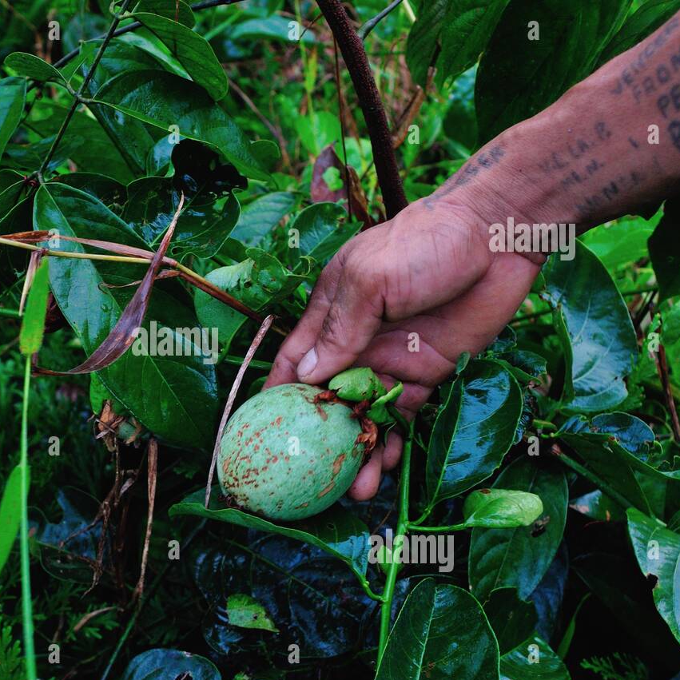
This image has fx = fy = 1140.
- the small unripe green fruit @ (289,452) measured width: 2 inches.
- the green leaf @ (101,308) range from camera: 20 inches.
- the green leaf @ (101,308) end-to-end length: 5 inches.
